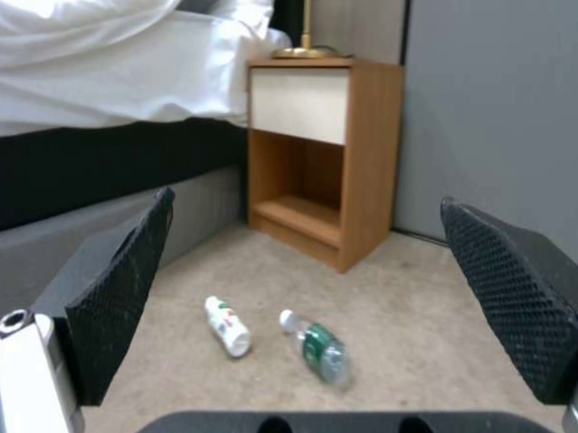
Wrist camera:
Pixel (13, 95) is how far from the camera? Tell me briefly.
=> 53.6 centimetres or so.
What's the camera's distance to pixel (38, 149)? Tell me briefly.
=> Maybe 60.6 centimetres.
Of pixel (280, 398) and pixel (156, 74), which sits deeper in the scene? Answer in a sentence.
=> That would be pixel (156, 74).
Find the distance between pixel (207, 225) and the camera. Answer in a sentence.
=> The depth is 104.5 centimetres.
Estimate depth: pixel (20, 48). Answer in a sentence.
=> Pixel (20, 48) sits about 51.8 centimetres away.
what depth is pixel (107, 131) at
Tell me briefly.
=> Depth: 70.3 centimetres.
